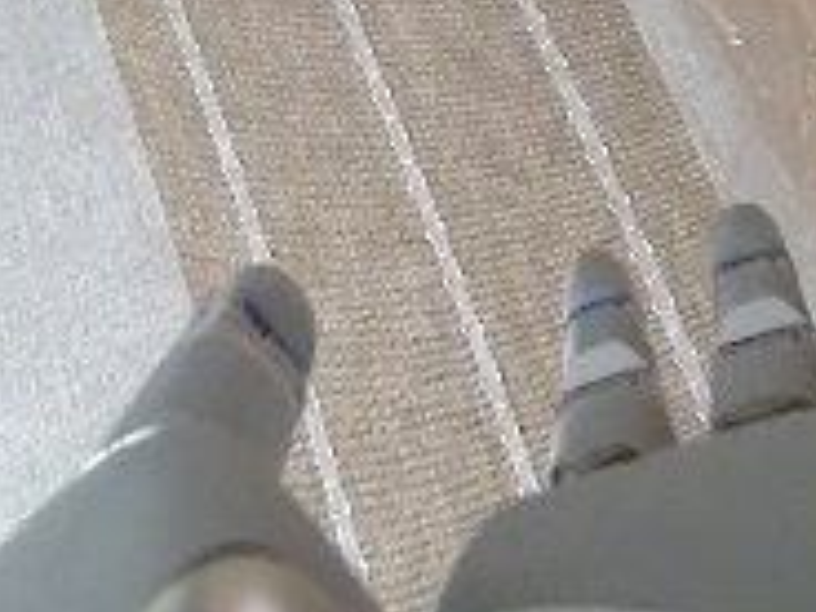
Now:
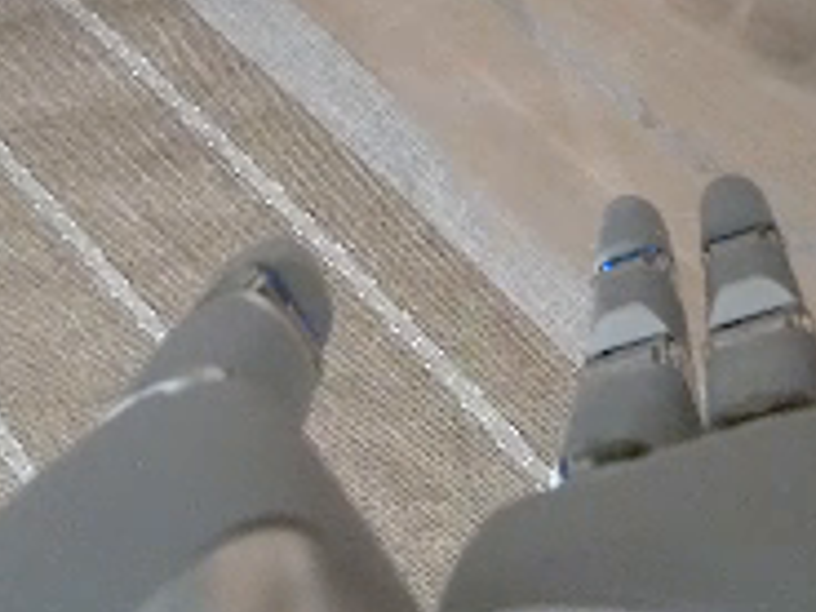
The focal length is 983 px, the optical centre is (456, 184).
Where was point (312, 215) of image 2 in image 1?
out of view
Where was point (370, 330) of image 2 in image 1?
[506, 19]
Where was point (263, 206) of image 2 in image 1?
out of view
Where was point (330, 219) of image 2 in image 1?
out of view
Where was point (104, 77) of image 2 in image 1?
out of view
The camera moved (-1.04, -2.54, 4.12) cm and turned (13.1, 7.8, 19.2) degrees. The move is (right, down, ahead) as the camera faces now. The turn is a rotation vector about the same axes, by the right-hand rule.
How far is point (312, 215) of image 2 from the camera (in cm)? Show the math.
Same point in image 1: out of view, so can't triangulate
Depth by eye ~ 60.4 cm
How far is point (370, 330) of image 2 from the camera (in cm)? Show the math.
Same point in image 1: (506, 19)
Lens distortion: small, but non-square pixels can throw off triangulation
Depth by eye ~ 56.9 cm
